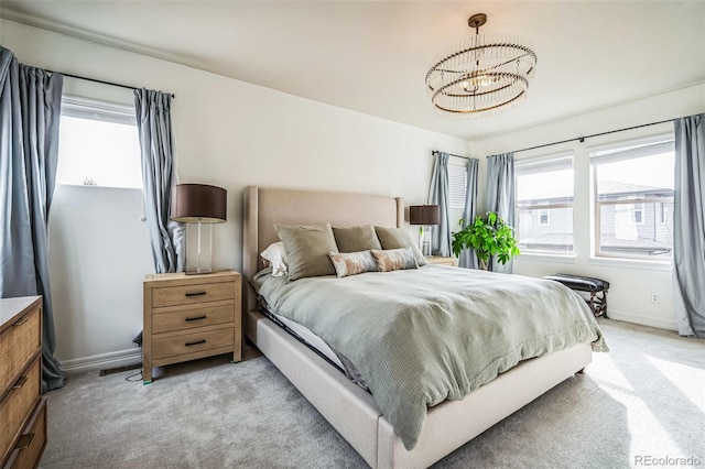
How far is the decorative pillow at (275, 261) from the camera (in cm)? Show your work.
Endpoints: (271, 243), (282, 276)
Actual size: about 31.1 cm
Size in the image = sqrt((282 - 271)^2 + (276 - 243)^2) = 35 px
Focal length: about 300 px
Distance = focal length * actual size / size in the image = 300 * 31.1 / 35 = 266.6 cm
